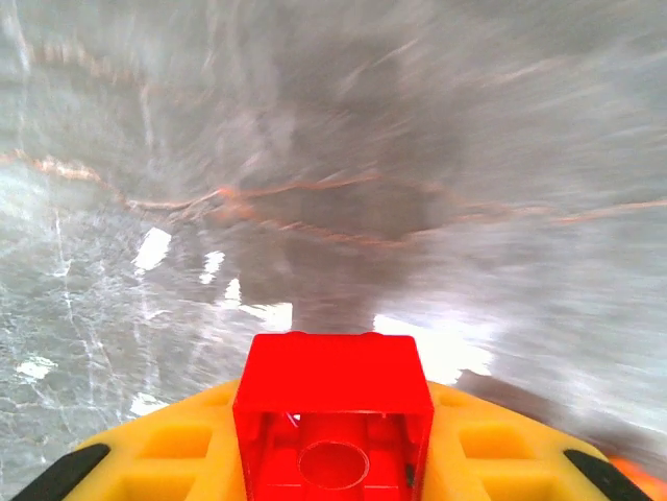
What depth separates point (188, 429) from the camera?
70mm

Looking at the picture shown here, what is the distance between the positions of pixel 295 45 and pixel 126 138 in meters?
0.05

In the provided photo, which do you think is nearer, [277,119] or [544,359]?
[277,119]

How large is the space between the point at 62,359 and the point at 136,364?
2.3 centimetres

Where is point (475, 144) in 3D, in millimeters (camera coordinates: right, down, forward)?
(36, -26, 100)

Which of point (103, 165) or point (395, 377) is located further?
point (103, 165)

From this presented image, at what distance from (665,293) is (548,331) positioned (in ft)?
0.11

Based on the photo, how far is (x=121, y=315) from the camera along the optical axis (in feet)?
0.39

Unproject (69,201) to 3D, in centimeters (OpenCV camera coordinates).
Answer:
(-6.8, -1.3, 10.6)

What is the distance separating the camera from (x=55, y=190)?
0.10 meters

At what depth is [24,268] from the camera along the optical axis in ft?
0.37

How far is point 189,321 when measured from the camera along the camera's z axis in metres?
0.12

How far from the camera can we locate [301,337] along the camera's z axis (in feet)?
0.28

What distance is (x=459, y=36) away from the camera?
91 mm

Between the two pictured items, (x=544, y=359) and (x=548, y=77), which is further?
(x=544, y=359)

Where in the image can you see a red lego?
(334, 412)

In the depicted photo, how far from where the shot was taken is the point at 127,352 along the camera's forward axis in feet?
0.40

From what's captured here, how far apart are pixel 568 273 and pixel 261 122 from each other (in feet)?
0.30
